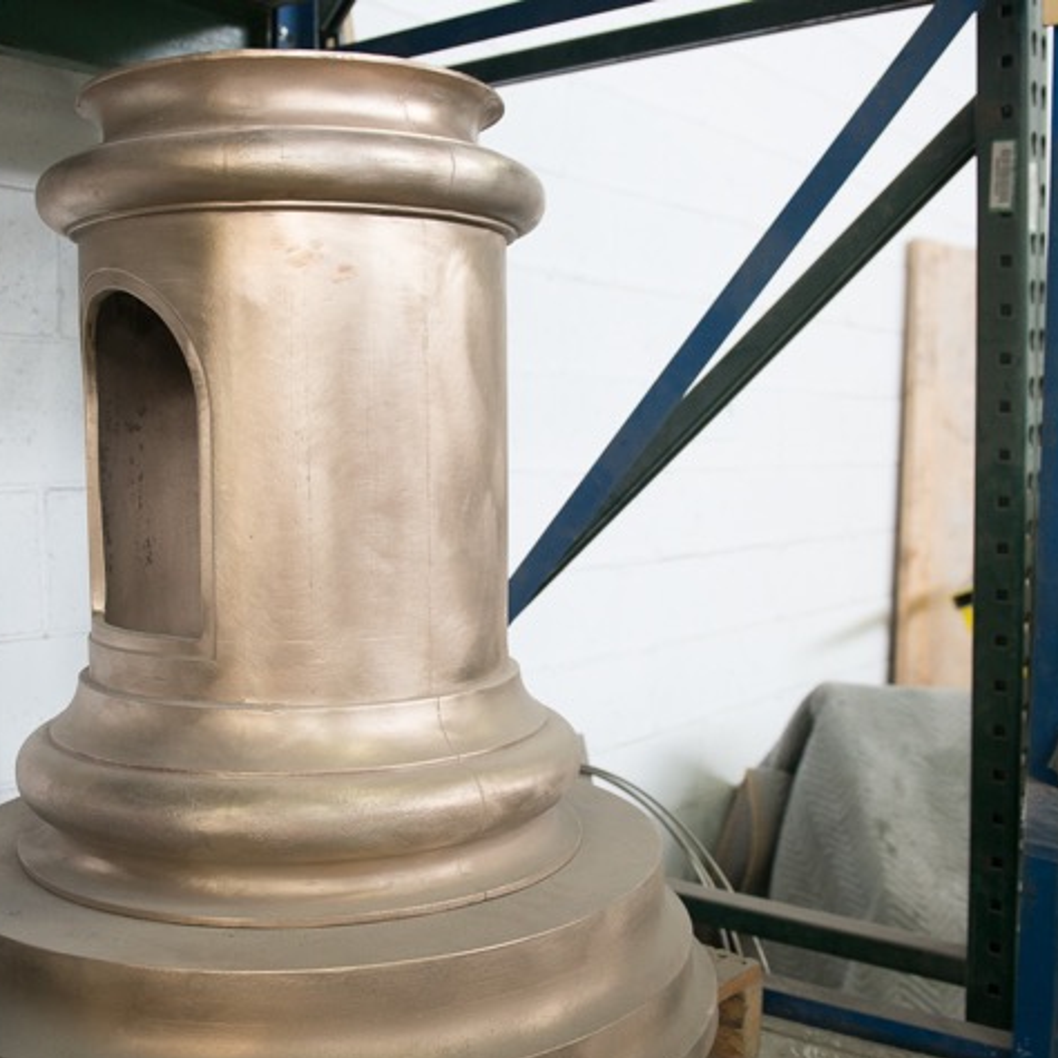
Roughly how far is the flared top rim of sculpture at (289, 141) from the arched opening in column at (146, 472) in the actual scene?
0.40 m
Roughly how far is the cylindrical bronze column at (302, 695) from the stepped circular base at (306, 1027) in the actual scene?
0.27 m
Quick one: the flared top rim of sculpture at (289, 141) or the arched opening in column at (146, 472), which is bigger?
The flared top rim of sculpture
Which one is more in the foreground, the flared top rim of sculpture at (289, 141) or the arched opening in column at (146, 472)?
The flared top rim of sculpture
